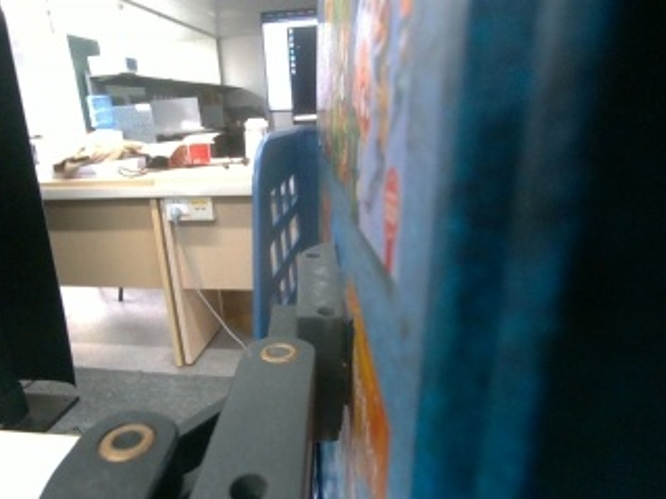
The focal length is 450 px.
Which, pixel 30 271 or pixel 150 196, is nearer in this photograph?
pixel 30 271

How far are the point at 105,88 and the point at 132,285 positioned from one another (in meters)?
3.384

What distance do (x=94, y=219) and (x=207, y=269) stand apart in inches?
16.88

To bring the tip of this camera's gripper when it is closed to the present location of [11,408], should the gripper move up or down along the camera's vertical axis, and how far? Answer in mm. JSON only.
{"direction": "down", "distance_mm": 474}

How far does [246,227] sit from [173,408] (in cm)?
61.9

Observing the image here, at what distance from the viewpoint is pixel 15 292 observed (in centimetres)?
126.7

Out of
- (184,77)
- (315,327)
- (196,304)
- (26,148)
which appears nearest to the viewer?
(315,327)

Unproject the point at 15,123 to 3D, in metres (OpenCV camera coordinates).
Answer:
(-0.839, -0.333, 1.152)

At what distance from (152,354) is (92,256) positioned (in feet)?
1.467

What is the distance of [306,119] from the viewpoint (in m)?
1.777

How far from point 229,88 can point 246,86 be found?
15.5 centimetres

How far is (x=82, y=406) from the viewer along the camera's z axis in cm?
140.1

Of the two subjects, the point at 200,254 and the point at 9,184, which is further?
the point at 200,254

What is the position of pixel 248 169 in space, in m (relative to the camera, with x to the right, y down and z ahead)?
(-0.303, -0.287, 1.612)

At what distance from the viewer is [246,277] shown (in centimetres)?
157.0

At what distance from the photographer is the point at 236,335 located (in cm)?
180.4

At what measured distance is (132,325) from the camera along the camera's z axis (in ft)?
6.541

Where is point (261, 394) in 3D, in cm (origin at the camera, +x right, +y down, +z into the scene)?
(-1.1, 2.2, 6.9)

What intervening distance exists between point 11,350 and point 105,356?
1.448ft

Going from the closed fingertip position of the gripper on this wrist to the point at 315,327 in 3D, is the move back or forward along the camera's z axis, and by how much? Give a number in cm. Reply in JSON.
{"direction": "back", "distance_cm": 2.3}

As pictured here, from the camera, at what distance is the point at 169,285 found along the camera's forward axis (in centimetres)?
159.6

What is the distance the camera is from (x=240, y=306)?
5.879 feet

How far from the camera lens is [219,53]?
4070mm

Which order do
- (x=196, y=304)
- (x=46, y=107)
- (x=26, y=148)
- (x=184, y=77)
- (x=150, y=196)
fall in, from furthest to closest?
(x=184, y=77), (x=46, y=107), (x=196, y=304), (x=150, y=196), (x=26, y=148)

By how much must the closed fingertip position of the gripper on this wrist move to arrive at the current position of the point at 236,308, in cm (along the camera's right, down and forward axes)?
(-39.1, 23.0, 167.9)

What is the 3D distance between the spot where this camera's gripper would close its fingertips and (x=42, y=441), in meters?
0.435

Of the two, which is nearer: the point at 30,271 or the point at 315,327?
the point at 315,327
